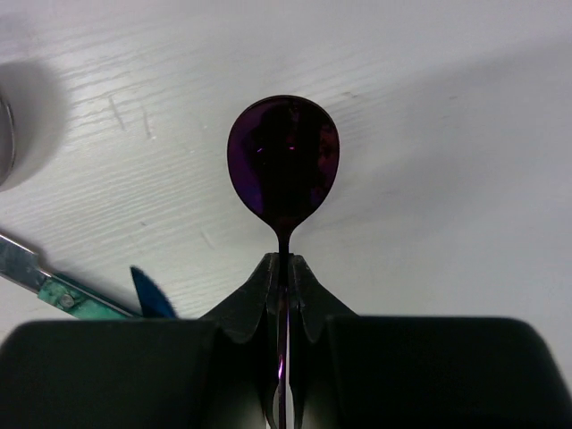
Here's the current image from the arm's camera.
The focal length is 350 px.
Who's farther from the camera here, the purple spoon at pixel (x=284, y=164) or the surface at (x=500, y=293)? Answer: That's the surface at (x=500, y=293).
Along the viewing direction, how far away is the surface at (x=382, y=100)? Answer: Looks like 16 centimetres.
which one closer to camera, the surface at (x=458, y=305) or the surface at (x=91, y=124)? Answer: The surface at (x=91, y=124), by the look of it.
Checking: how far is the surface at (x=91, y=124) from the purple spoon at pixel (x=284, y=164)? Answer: It comes to 9 centimetres.
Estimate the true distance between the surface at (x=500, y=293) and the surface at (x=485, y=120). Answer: 9 centimetres or so.
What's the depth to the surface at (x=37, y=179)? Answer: The surface at (x=37, y=179) sits about 15 centimetres away.
